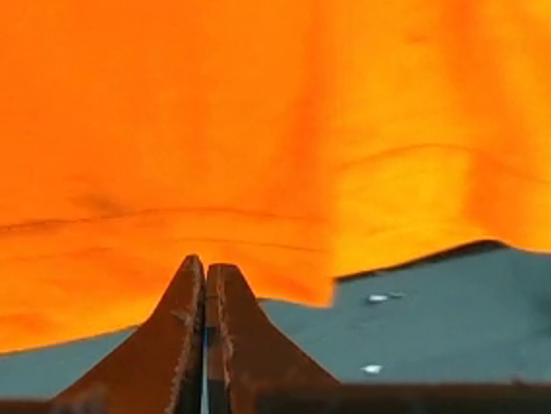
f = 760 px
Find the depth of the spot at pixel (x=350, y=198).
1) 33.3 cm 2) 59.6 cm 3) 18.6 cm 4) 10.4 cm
3
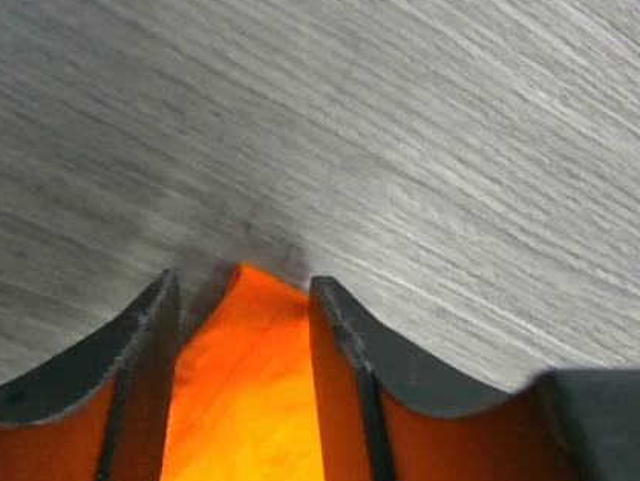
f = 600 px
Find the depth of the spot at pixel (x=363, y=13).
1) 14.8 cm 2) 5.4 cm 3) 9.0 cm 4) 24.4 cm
1
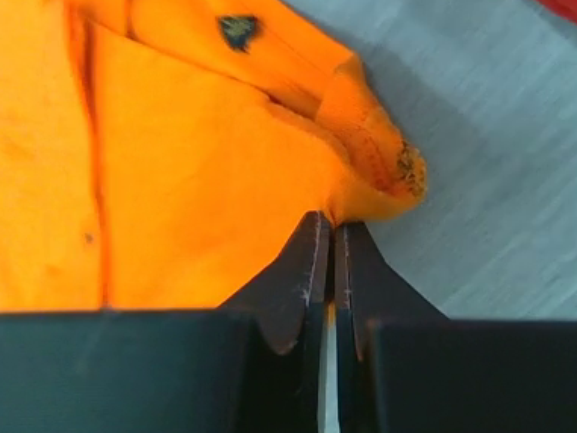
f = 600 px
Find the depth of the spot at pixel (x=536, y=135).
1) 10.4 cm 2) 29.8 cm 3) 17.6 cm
3
